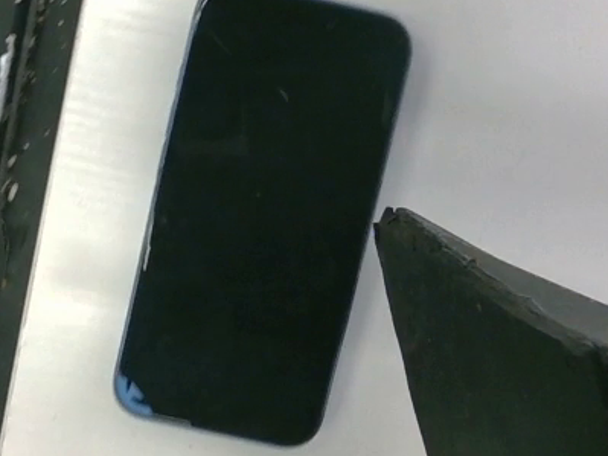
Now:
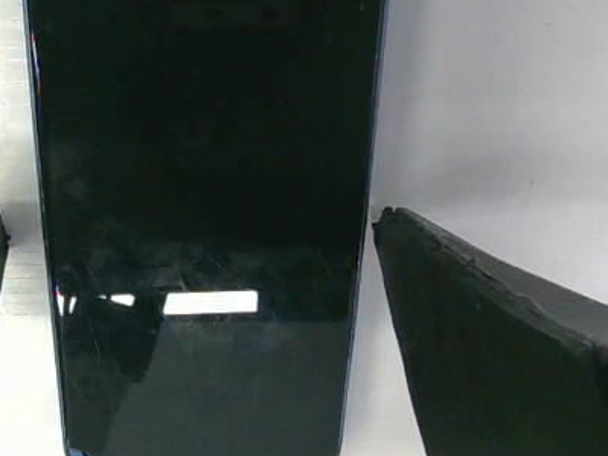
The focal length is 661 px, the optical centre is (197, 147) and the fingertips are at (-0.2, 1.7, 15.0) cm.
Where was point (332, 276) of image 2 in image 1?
[336, 267]
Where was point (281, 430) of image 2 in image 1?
[281, 394]
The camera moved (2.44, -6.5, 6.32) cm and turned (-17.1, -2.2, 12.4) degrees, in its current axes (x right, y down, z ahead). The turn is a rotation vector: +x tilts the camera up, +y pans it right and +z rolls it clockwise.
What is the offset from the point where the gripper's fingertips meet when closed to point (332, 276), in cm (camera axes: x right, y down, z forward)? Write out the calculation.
Same point in image 1: (336, 267)
Lens distortion: small
With the camera's turn undone = (336, 267) rotated by (17.1, 2.2, -12.4) degrees = (364, 34)
Shift in y = 34 - 276 = -242 px
Pixels from centre = 34 - 147 = -113 px
Depth = (focal length * move down - pixels from centre * move ahead) / shift = (661 * (-6.5) - (-113) * 6.32) / (-242) = (-4296.5 - (-714.16)) / (-242) = -3582.34 / (-242) = 14.8 cm
Right of the camera = (x - centre x) * depth / focal length = (332 - 197) * 14.8 / 661 = 3.0 cm
Down from the camera = (y - centre y) * depth / focal length = (276 - 147) * 14.8 / 661 = 2.9 cm
From the fingertips = (right, down, depth) - fingertips = (3.0, 2.9, 14.8) - (-0.2, 1.7, 15.0) = (3.2, 1.2, -0.2) cm
Between the fingers? maybe
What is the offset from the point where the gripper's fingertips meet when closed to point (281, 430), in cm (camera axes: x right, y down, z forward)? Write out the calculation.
Same point in image 1: (281, 394)
Lens distortion: small
With the camera's turn undone = (281, 394) rotated by (17.1, 2.2, -12.4) degrees = (329, 164)
Shift in y = 164 - 430 = -266 px
Pixels from centre = 164 - 147 = 17 px
Depth = (focal length * move down - pixels from centre * move ahead) / shift = (661 * (-6.5) - 17 * 6.32) / (-266) = (-4296.5 - 107.44) / (-266) = -4403.94 / (-266) = 16.6 cm
Right of the camera = (x - centre x) * depth / focal length = (281 - 197) * 16.6 / 661 = 2.1 cm
Down from the camera = (y - centre y) * depth / focal length = (430 - 147) * 16.6 / 661 = 7.1 cm
From the fingertips = (right, down, depth) - fingertips = (2.1, 7.1, 16.6) - (-0.2, 1.7, 15.0) = (2.3, 5.4, 1.6) cm
Between the fingers? no
